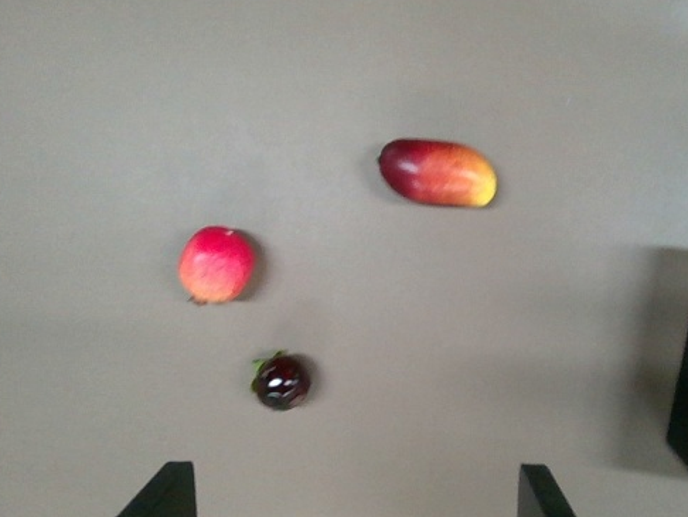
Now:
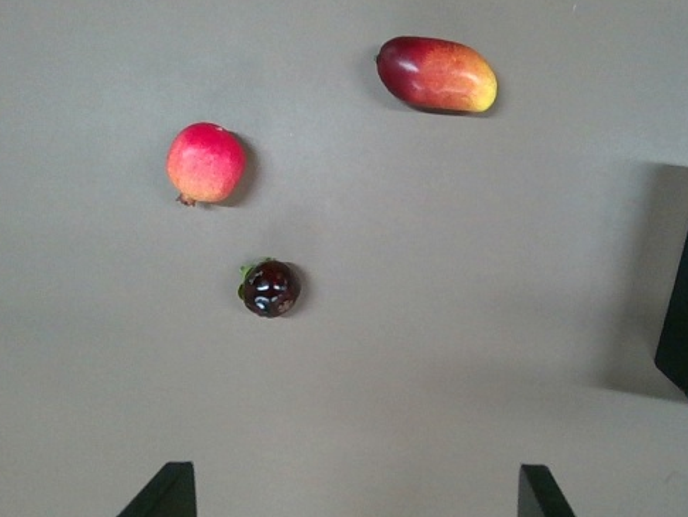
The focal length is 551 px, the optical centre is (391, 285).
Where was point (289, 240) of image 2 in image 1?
[299, 332]
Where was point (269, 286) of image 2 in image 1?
[281, 382]
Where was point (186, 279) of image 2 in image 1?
[199, 372]
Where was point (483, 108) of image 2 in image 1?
[483, 203]
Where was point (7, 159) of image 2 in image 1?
[26, 262]
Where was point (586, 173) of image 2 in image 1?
[588, 259]
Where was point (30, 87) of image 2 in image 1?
[48, 193]
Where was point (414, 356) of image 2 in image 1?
[425, 442]
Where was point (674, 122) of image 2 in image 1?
[672, 207]
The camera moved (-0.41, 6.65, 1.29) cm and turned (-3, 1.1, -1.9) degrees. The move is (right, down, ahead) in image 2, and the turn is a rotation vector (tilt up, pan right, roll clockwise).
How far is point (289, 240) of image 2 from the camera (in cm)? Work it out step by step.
Same point in image 1: (299, 332)
Lens distortion: small
Corrected for the turn = (299, 332) rotated by (3, -1.1, 1.9) degrees = (287, 300)
Disparity in y = 300 - 240 = 60 px
Pixels from centre = 300 - 285 = 15 px
Depth = (focal length × move down - pixels from centre × move ahead) / disparity = (551 × 6.65 - 15 × 1.29) / 60 = (3664.15 - 19.35) / 60 = 3644.8 / 60 = 60.7 cm
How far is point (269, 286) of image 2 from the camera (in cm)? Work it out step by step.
Same point in image 1: (281, 382)
Lens distortion: small
Corrected for the turn = (281, 382) rotated by (3, -1.1, 1.9) degrees = (268, 349)
Disparity in y = 349 - 286 = 63 px
Pixels from centre = 349 - 285 = 64 px
Depth = (focal length × move down - pixels from centre × move ahead) / disparity = (551 × 6.65 - 64 × 1.29) / 63 = (3664.15 - 82.56) / 63 = 3581.59 / 63 = 56.9 cm
